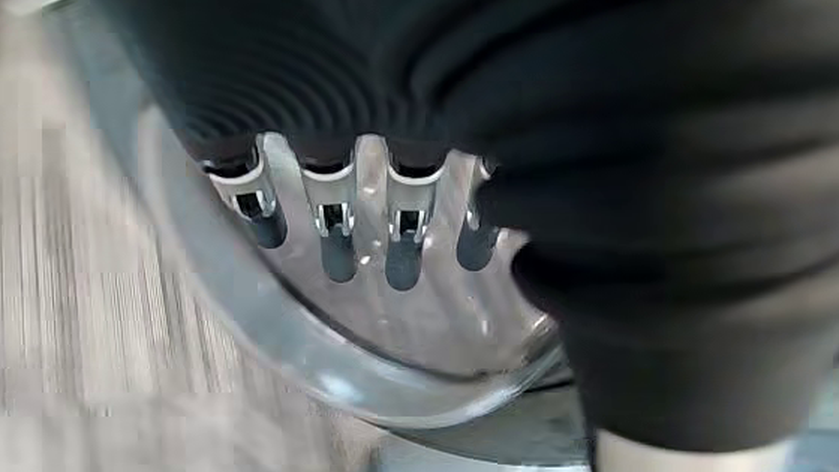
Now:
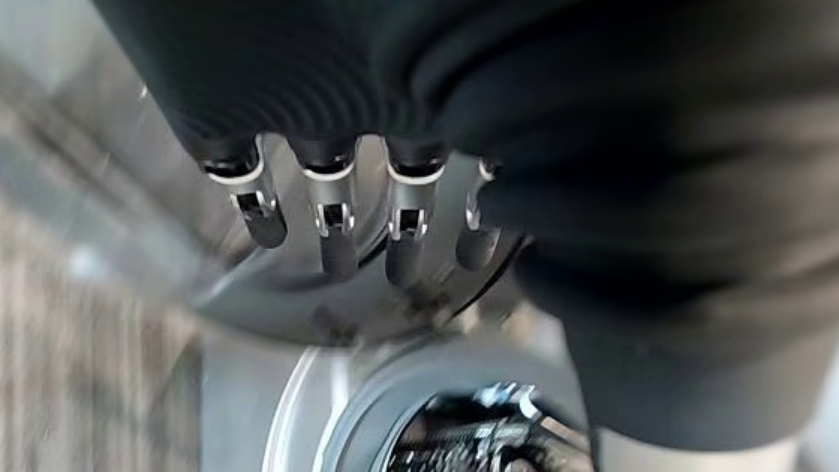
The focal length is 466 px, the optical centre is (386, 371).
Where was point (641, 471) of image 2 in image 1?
on the gripper
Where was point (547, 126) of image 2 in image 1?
on the gripper
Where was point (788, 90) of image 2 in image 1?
on the gripper
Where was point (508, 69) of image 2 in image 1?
on the gripper
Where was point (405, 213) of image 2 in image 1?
on the gripper
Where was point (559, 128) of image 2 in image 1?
on the gripper
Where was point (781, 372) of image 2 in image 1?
on the gripper
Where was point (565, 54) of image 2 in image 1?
on the gripper
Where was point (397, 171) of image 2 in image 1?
on the gripper
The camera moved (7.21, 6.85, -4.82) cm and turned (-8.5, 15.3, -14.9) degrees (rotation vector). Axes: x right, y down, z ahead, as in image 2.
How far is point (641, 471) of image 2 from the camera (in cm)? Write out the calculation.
Same point in image 1: it moves with the camera, so can't triangulate
Depth: about 6.6 cm
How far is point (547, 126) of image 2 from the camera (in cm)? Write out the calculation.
Same point in image 1: it moves with the camera, so can't triangulate
Depth: about 5.3 cm
